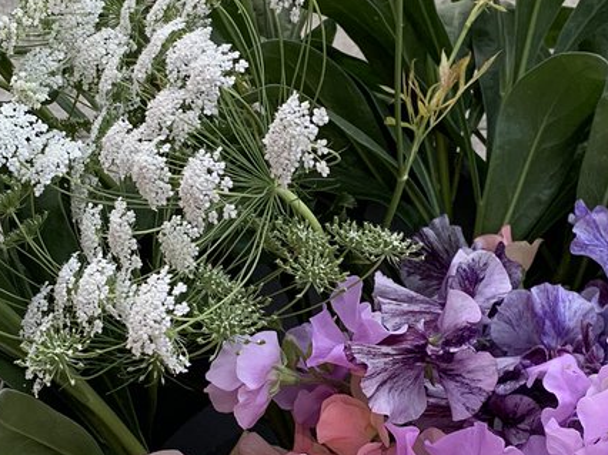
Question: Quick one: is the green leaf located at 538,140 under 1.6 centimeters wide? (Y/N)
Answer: N.

